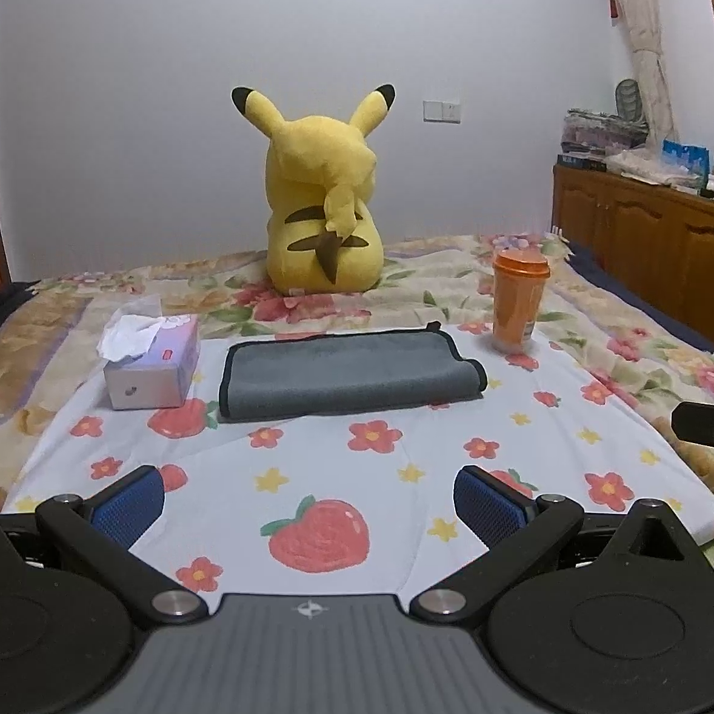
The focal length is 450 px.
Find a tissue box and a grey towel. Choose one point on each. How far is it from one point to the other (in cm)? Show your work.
Tissue box: pixel (151, 365), depth ≈ 47.2 cm
Grey towel: pixel (345, 374), depth ≈ 51.7 cm
Gap across the image ≈ 21.4 cm
Depth gap = 51.7 - 47.2 = 4.5 cm
Straight-line distance = sqrt(gap across the image^2 + depth gap^2) = sqrt(21.4^2 + 4.5^2) = 21.9 cm
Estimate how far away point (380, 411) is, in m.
0.479
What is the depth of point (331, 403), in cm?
47.7
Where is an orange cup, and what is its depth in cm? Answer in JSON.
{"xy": [519, 301], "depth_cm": 55.3}
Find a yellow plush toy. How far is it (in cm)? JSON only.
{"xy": [323, 201], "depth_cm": 80.8}
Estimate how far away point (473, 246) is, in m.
1.113
